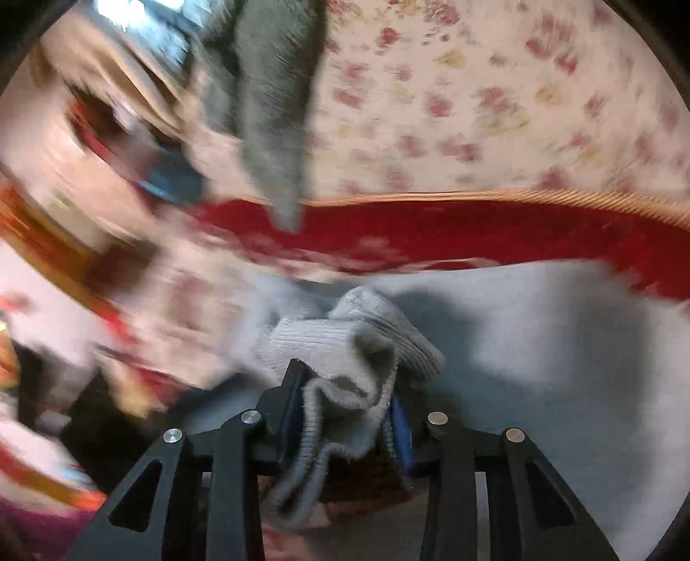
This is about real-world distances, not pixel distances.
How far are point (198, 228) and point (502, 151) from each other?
70.0 centimetres

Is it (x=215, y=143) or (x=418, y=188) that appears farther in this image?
(x=215, y=143)

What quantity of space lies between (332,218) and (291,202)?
85 mm

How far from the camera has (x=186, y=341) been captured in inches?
18.64

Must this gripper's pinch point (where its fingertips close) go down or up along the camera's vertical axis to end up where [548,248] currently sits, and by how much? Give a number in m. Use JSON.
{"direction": "up", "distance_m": 0.080}

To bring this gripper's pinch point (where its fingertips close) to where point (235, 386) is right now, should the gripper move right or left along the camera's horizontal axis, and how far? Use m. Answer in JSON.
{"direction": "left", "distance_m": 0.094}

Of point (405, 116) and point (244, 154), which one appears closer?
point (405, 116)

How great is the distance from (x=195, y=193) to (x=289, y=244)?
708 millimetres

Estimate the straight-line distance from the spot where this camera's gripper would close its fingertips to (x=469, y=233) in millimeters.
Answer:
204

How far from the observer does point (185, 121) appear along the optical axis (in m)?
0.616

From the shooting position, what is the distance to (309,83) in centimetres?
29.6

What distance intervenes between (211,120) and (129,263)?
117.5cm

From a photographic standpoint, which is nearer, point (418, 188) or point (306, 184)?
point (418, 188)

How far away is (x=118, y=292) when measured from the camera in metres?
1.045

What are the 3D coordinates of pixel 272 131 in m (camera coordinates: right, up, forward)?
(-0.105, 0.246, 0.330)

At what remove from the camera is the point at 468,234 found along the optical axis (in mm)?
249

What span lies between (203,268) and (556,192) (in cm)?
60.7

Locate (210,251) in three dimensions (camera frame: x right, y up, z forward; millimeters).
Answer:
(-294, 100, 531)

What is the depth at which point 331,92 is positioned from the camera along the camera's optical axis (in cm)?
28.6

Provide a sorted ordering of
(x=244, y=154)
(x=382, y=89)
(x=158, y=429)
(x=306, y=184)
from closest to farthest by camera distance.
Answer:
(x=158, y=429) < (x=382, y=89) < (x=306, y=184) < (x=244, y=154)

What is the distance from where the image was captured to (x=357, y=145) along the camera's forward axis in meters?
0.301

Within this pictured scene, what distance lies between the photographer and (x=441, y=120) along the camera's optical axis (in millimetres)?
212

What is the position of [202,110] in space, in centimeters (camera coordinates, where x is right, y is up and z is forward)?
(-27.4, 36.5, 37.0)

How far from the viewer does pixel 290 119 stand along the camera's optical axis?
0.323m

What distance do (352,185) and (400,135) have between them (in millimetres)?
105

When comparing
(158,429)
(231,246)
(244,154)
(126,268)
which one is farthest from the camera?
(126,268)

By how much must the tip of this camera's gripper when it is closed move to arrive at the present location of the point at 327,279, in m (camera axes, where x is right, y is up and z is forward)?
(-0.020, 0.059, 0.215)
